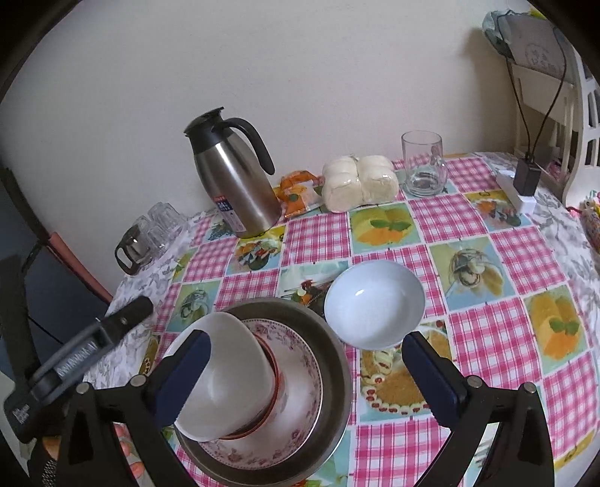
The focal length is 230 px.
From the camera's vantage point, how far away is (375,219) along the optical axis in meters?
0.393

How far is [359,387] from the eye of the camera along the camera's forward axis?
0.763ft

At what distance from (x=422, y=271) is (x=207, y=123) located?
16.99 inches

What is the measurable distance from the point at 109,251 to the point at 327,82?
1.226 metres

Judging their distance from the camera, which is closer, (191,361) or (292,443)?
(191,361)

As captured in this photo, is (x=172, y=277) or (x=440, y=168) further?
(x=172, y=277)

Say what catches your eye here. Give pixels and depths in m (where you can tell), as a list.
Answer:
- tilted white bowl (225, 374)
- steel pan (337, 359): 0.206 m
- floral plate (300, 389): 0.222 m

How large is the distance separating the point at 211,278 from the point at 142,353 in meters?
0.230

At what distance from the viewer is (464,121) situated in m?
0.407

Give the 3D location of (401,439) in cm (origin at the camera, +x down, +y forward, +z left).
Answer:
(18.6, 17.5, -10.4)

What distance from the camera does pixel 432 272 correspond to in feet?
0.962

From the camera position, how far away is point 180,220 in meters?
0.641

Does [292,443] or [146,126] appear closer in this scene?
[292,443]

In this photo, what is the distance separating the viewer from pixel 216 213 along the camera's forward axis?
0.627 m

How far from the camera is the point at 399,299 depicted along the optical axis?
265 millimetres

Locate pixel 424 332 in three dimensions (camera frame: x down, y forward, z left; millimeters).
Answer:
(84, 247, -148)

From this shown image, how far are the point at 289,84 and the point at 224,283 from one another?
1.534 feet

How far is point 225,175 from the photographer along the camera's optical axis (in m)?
0.390
